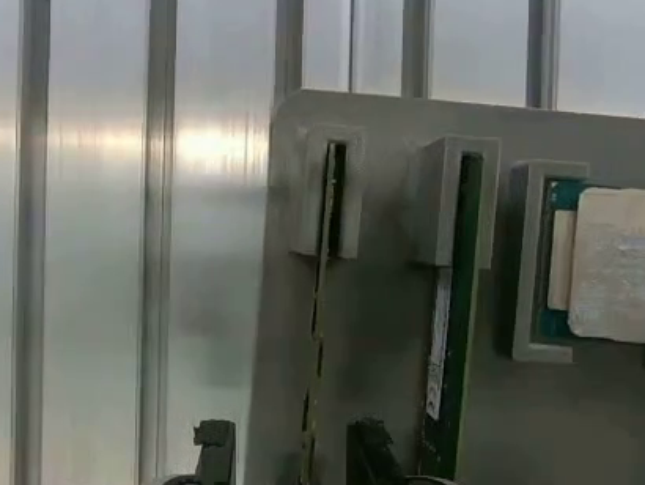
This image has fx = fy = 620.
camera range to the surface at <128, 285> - 188 mm
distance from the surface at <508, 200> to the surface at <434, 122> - 32 mm
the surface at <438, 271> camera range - 184 mm
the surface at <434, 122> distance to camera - 193 mm
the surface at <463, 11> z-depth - 200 mm
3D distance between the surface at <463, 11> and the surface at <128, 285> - 135 mm
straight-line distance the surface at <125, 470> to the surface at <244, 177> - 99 mm
